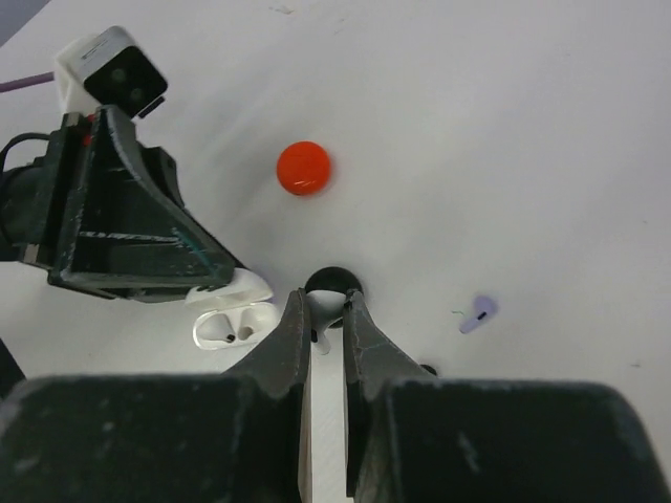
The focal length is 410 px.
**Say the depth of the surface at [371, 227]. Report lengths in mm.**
The distance between the lens and the surface at [371, 227] is 346 millimeters.

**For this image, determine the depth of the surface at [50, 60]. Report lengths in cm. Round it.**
The camera sees the surface at [50, 60] at a depth of 47 centimeters.

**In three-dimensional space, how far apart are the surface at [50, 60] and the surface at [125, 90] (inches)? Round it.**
The actual distance between the surface at [50, 60] and the surface at [125, 90] is close to 12 inches.

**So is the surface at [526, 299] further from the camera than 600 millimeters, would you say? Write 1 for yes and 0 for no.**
0

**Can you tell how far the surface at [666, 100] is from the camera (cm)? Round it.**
The camera sees the surface at [666, 100] at a depth of 33 centimeters.

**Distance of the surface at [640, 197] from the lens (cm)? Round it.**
The depth of the surface at [640, 197] is 31 centimeters.

